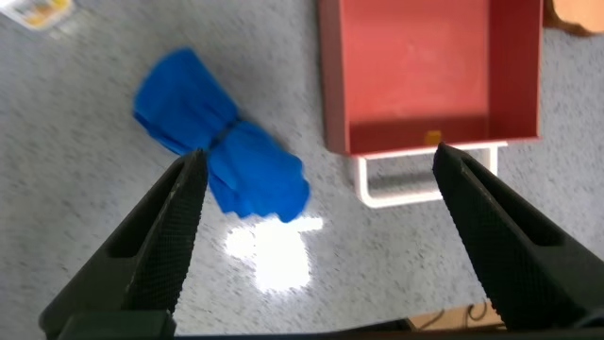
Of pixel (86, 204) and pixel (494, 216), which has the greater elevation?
It's pixel (494, 216).
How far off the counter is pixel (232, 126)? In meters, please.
Its height is 0.039 m.
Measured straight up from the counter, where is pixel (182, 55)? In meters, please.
Its height is 0.036 m.
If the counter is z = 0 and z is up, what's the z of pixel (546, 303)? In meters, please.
Its height is 0.247 m.
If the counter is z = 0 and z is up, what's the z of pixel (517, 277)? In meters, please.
Its height is 0.238 m.
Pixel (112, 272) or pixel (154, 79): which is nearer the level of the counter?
It's pixel (154, 79).
